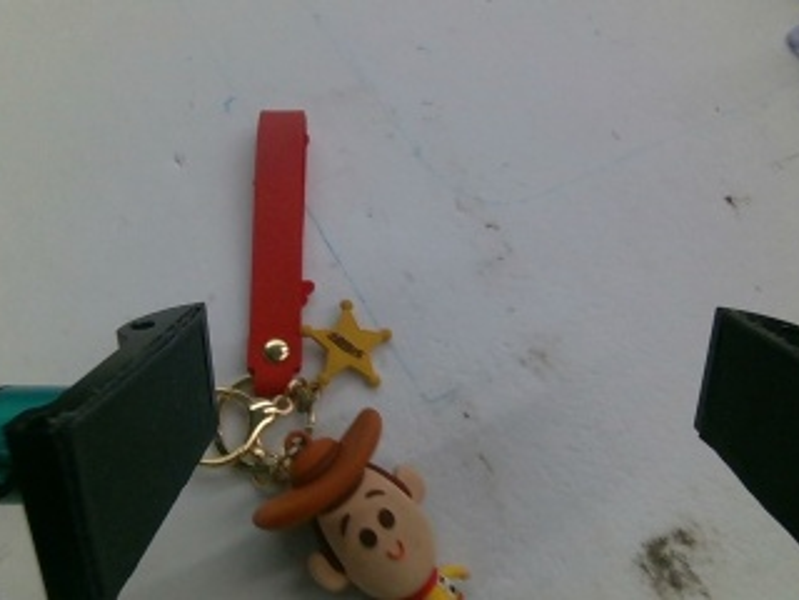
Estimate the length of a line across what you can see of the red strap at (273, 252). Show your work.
Actual span: about 1.6 cm
Edge pixels: (254, 252), (301, 254)
Span in pixels = sqrt((301 - 254)^2 + (254 - 252)^2) = 47 px
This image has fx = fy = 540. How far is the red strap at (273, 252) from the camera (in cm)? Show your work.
Depth = focal length * actual span / span in pixels = 540 * 1.6 / 47 = 18.4 cm
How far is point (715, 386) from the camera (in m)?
0.095
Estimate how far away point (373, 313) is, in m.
0.186
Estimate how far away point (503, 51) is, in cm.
26.0
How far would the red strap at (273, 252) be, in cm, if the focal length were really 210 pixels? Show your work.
Depth = focal length * actual span / span in pixels = 210 * 1.6 / 47 = 7.1 cm
